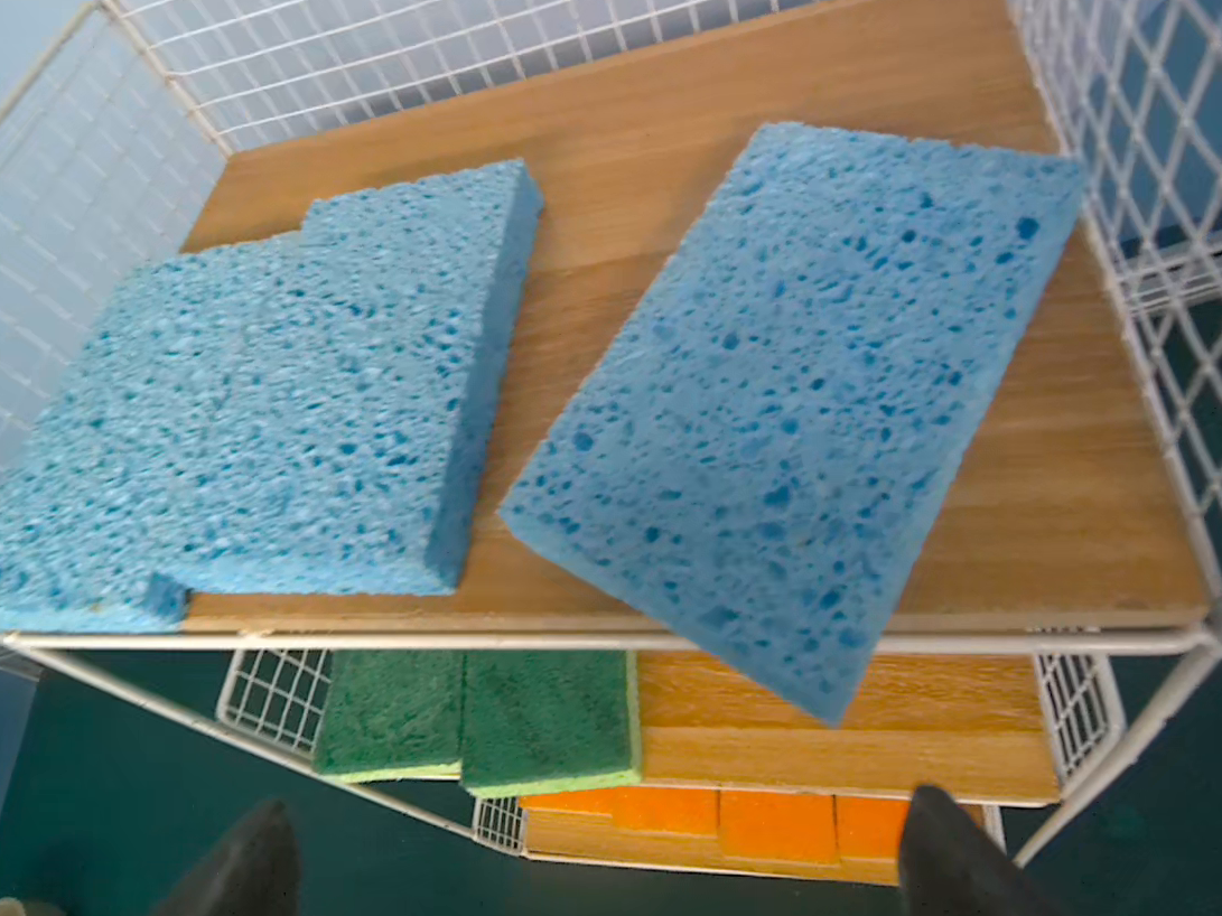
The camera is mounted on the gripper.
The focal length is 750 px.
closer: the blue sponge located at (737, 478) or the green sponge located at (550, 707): the blue sponge
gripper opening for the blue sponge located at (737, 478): 7.4 centimeters
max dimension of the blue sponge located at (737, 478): 11.6 centimeters
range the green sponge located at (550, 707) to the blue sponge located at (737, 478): 20.2 centimeters
